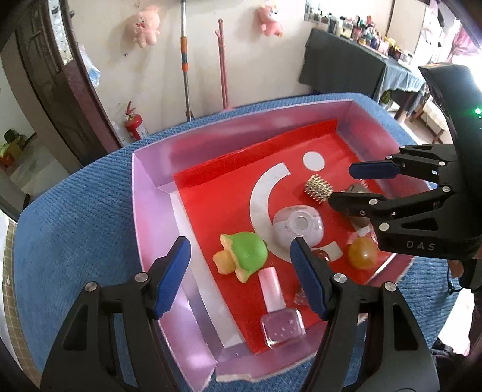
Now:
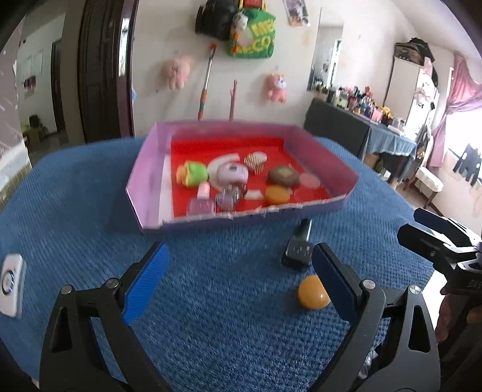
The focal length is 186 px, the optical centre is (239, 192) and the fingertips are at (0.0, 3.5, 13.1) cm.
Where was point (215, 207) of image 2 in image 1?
[301, 318]
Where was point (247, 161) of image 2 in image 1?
[310, 189]
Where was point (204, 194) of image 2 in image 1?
[275, 295]
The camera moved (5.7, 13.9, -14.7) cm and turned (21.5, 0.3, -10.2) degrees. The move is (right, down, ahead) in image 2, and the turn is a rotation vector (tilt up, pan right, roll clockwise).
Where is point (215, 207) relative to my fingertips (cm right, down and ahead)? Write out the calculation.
Match in image 1: (301, 318)
Lens distortion: too large to triangulate
Estimated depth ≈ 22.5 cm
Right of the camera = (x - centre x) × depth / focal length = (215 - 239) × 22.5 / 186 = -2.9 cm
Down from the camera = (y - centre y) × depth / focal length = (207 - 192) × 22.5 / 186 = 1.8 cm
Offset = (right, down, depth) - fingertips = (-2.9, 1.8, 22.5) - (0.0, 3.5, 13.1) = (-2.9, -1.7, 9.4) cm
Is that point where the fingertips would close? no
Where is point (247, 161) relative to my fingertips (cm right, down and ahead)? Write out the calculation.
Match in image 1: (310, 189)
Lens distortion: small
Corrected for the turn = (310, 189) rotated by (-21.5, -0.3, 10.2) degrees = (307, 276)
Disparity in y = 276 - 161 = 115 px
Pixels from centre = 276 - 192 = 84 px
Depth = (focal length × move down - pixels from centre × move ahead) / disparity = (186 × 13.9 - 84 × (-14.7)) / 115 = (2585.4 - (-1234.8)) / 115 = 3820.2 / 115 = 33.2 cm
Right of the camera = (x - centre x) × depth / focal length = (247 - 239) × 33.2 / 186 = 1.4 cm
Down from the camera = (y - centre y) × depth / focal length = (161 - 192) × 33.2 / 186 = -5.5 cm
Offset = (right, down, depth) - fingertips = (1.4, -5.5, 33.2) - (0.0, 3.5, 13.1) = (1.4, -9.0, 20.1) cm
Is that point where the fingertips would close? no
